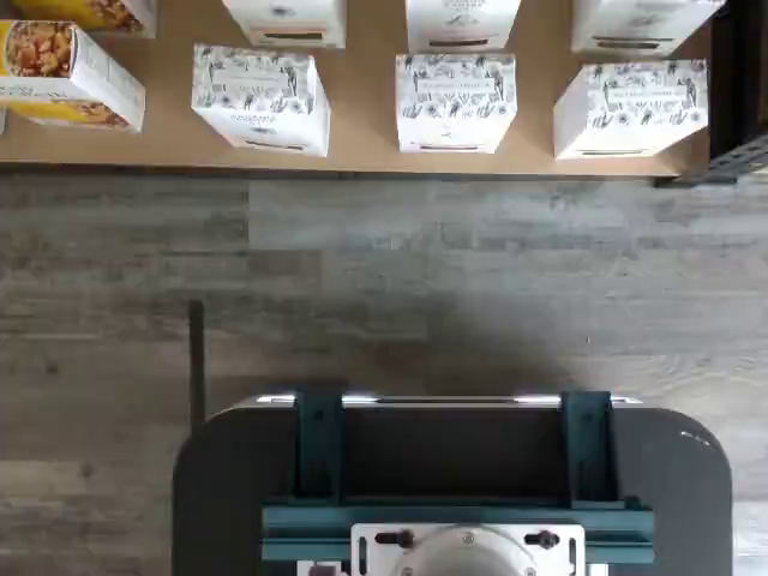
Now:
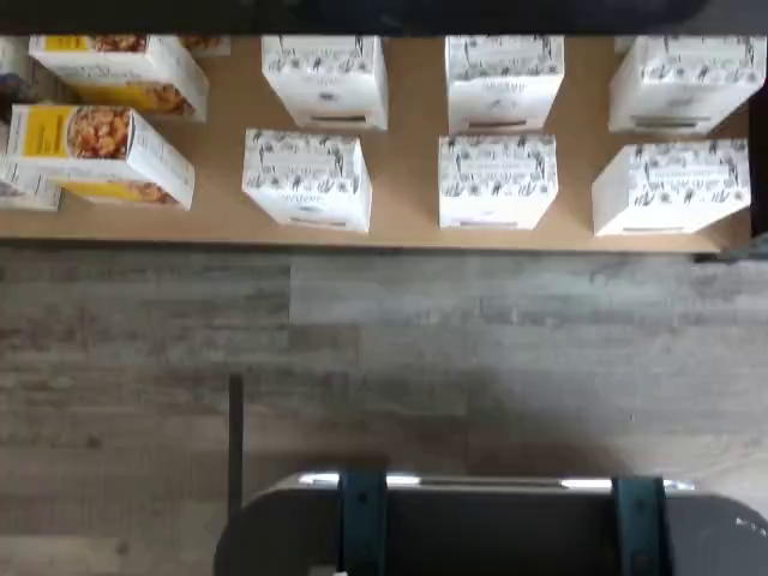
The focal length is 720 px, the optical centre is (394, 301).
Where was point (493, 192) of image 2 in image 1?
[451, 113]
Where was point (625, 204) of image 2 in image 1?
[584, 126]
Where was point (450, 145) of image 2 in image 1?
[407, 63]
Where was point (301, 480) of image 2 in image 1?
[259, 400]
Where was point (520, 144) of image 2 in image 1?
[478, 63]
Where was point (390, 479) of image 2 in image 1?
[347, 397]
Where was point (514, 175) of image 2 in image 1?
[472, 96]
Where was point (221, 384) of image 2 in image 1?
[180, 310]
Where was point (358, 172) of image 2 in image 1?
[312, 91]
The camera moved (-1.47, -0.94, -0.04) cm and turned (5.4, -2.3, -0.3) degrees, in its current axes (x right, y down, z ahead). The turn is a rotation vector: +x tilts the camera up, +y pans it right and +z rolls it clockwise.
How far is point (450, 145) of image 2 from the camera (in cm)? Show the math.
Match in image 1: (407, 63)
Lens distortion: small
Corrected for the turn = (407, 63) rotated by (-5.4, 2.3, 0.3) degrees = (436, 136)
Parallax in x = 436 − 450 = -14 px
Pixels from centre = 436 − 394 = 42 px
Depth = (focal length × move right − pixels from centre × move ahead) ÷ parallax = (720 × (-1.47) − 42 × (-0.04)) ÷ (-14) = (-1058.4 − (-1.68)) ÷ (-14) = -1056.72 ÷ (-14) = 75.5 cm
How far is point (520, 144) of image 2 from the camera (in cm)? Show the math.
Match in image 1: (478, 63)
Lens distortion: small
Corrected for the turn = (478, 63) rotated by (-5.4, 2.3, 0.3) degrees = (506, 136)
Parallax in x = 506 − 520 = -14 px
Pixels from centre = 506 − 394 = 112 px
Depth = (focal length × move right − pixels from centre × move ahead) ÷ parallax = (720 × (-1.47) − 112 × (-0.04)) ÷ (-14) = (-1058.4 − (-4.48)) ÷ (-14) = -1053.92 ÷ (-14) = 75.3 cm
